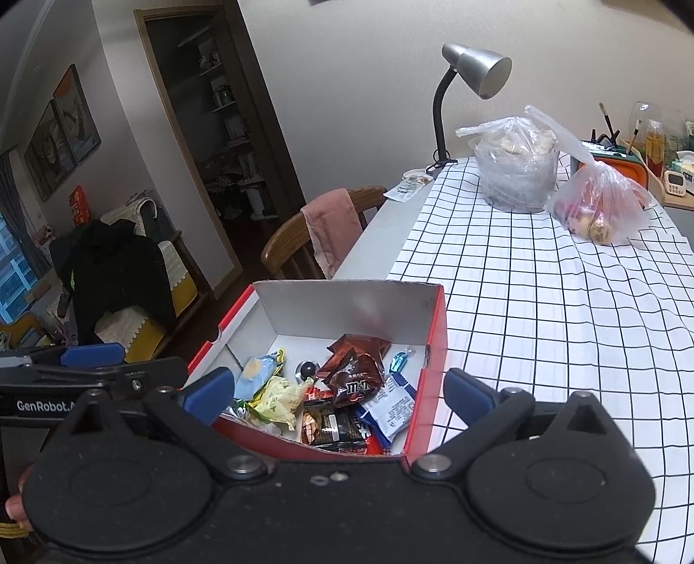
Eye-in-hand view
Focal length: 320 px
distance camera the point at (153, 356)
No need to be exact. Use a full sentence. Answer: The camera sees the point at (153, 356) at a depth of 1.6 m.
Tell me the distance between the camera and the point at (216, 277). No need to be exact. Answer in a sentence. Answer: The distance from the camera to the point at (216, 277) comes out to 2.2 m.
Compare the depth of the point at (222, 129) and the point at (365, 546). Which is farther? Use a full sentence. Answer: Of the point at (222, 129) and the point at (365, 546), the one sitting further away is the point at (222, 129).
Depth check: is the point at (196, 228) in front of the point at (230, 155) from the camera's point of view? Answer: Yes
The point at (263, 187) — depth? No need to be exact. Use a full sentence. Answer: Relative to the camera, the point at (263, 187) sits at a depth of 3.1 m.
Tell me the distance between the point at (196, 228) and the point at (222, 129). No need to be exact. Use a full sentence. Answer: The direct distance between the point at (196, 228) and the point at (222, 129) works out to 1.8 m.
